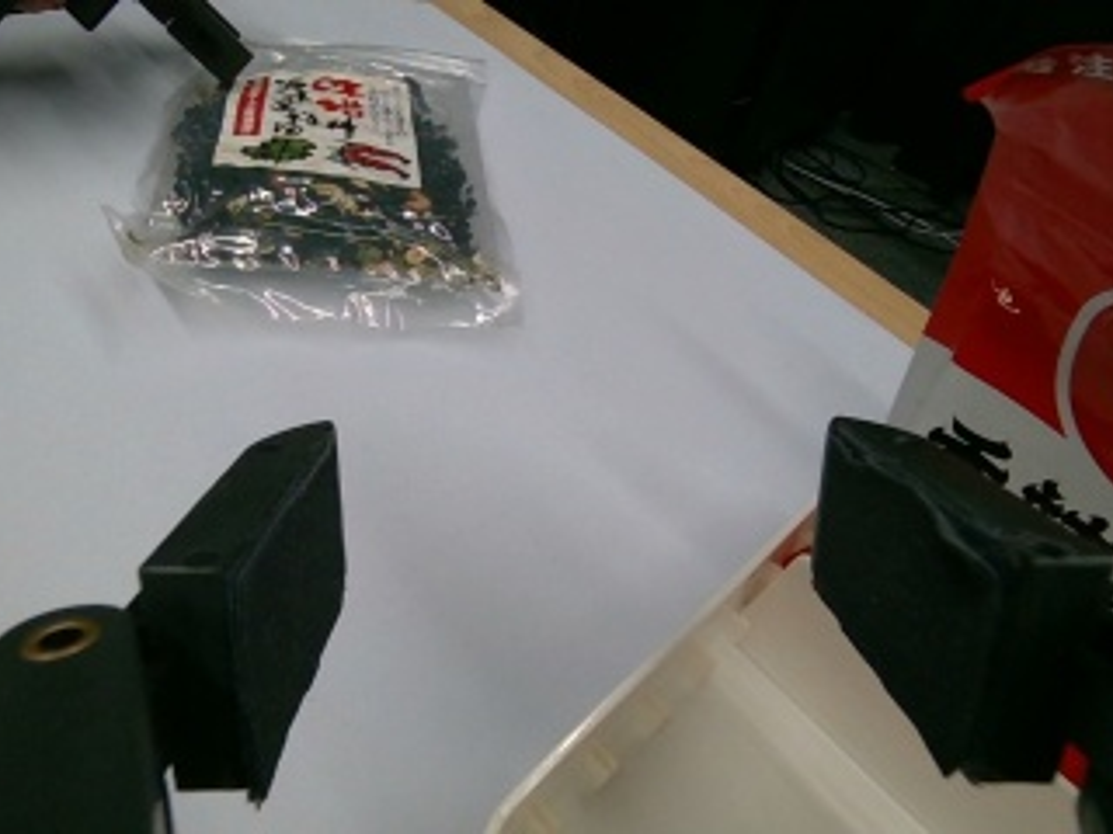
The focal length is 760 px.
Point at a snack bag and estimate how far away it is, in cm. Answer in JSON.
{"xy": [1079, 370], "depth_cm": 18.4}
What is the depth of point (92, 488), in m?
0.273
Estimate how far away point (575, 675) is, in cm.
25.9
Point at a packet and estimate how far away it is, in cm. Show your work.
Location: (318, 217)
Edge pixels: (146, 175), (486, 192)
Apparent size = √((486 - 146)² + (192 - 175)²) = 340 px
Actual size ≈ 17.1 cm
Depth = focal length · actual size / apparent size = 760 · 17.1 / 340 = 38.2 cm
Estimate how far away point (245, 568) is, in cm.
6.6
